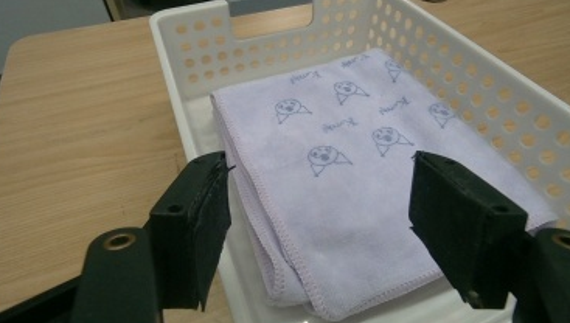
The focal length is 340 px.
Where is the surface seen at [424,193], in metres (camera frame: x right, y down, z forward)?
(0.039, 0.009, 0.094)

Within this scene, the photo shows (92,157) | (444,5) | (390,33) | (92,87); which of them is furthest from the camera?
(444,5)

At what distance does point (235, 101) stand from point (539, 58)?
35.1cm

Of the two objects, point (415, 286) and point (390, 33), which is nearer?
point (415, 286)

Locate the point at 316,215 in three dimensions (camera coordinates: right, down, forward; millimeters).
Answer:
(19, 32, 204)

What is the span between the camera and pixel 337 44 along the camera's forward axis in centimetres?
34.4

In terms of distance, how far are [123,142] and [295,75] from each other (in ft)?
0.511

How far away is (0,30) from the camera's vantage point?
1.060 metres

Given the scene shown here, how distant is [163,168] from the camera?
0.262 m

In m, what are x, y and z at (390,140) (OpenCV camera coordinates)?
(0.077, -0.015, 0.247)

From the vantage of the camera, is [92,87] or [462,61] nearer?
[462,61]

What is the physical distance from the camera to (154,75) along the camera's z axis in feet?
1.131

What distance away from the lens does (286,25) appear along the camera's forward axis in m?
0.423

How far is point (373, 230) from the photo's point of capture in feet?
0.656

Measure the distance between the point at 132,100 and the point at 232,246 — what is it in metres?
0.186

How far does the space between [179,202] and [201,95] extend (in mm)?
262

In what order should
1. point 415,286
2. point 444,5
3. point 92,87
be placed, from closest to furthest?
point 415,286 → point 92,87 → point 444,5

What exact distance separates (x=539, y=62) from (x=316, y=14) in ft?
0.856

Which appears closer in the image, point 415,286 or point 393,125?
point 415,286

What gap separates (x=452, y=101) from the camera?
26.1 cm

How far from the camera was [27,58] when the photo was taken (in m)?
0.368

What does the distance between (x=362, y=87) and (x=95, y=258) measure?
0.841ft

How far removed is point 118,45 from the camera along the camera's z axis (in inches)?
15.14
